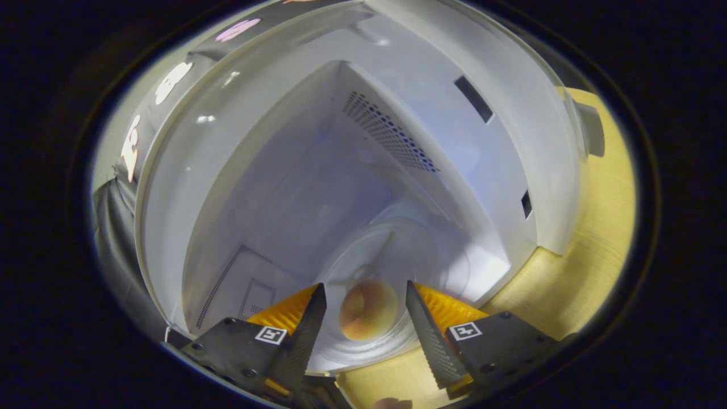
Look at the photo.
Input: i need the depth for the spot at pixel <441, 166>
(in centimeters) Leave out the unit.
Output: 7.3
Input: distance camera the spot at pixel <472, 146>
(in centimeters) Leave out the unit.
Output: 6.0
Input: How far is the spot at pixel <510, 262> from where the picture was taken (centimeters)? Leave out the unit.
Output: 9.8
